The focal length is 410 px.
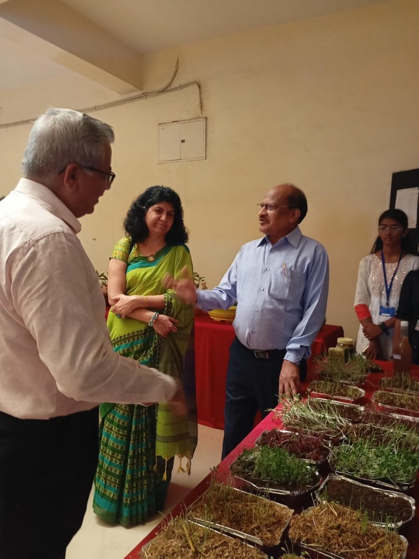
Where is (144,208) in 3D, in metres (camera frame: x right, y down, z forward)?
(-0.38, -0.42, 2.37)

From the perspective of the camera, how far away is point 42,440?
1.13 m

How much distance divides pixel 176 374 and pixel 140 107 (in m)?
3.64

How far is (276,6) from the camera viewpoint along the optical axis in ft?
11.6

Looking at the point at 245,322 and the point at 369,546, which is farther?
the point at 245,322

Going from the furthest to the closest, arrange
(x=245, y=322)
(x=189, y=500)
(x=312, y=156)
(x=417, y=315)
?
1. (x=312, y=156)
2. (x=417, y=315)
3. (x=245, y=322)
4. (x=189, y=500)

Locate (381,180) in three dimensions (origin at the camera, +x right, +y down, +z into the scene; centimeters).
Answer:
(148, -85, 352)

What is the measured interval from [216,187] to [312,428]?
3.29m

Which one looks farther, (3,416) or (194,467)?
(194,467)

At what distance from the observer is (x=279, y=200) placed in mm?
2132

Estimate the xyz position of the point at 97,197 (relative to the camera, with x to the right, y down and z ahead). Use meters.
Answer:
(-0.32, -0.24, 1.17)

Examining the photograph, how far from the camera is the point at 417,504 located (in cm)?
108

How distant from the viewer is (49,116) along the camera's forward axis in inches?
42.1

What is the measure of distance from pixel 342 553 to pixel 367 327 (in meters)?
2.35

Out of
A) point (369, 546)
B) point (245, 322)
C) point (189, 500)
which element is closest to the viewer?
point (369, 546)

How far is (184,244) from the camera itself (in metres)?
2.42

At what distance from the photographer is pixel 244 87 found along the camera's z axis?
4.07 m

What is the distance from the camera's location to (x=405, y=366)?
210 cm

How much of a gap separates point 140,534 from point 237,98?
380 cm

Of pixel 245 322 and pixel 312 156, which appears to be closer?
pixel 245 322

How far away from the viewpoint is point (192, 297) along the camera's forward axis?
6.80 feet

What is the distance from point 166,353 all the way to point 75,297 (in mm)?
1308

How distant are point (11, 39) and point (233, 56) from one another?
6.82 ft
